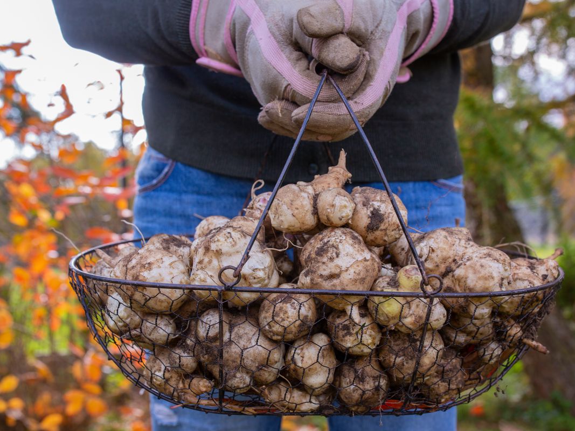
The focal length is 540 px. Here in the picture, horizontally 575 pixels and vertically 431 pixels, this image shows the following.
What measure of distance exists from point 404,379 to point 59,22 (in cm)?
105

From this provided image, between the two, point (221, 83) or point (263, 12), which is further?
point (221, 83)

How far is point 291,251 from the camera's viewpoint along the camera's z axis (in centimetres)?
135

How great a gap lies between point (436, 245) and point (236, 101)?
2.08 ft

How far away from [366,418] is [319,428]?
7.06 ft

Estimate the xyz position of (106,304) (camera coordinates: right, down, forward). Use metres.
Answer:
(-0.33, 0.16, 0.97)

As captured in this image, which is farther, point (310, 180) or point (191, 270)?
point (310, 180)

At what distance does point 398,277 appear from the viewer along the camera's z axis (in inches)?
35.4

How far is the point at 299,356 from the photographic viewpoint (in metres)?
0.91

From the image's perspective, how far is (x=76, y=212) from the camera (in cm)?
300

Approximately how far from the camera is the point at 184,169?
4.51ft

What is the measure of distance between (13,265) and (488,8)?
3034 mm

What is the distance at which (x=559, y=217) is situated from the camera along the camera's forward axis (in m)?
2.80

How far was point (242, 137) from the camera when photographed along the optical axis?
52.3 inches

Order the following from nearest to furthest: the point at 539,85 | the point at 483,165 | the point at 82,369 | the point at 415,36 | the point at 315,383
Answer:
the point at 315,383, the point at 415,36, the point at 483,165, the point at 82,369, the point at 539,85

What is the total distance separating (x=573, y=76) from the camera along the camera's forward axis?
132 inches

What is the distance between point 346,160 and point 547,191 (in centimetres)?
176

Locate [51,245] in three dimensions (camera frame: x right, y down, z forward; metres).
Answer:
(-1.16, 0.15, 2.62)

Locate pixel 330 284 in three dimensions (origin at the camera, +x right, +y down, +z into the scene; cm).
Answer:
(7, 11, 88)

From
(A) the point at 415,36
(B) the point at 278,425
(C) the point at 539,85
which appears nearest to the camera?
(A) the point at 415,36

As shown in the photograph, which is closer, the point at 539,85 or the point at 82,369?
the point at 82,369

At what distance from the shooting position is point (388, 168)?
4.31ft

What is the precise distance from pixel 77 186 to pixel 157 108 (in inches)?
40.6
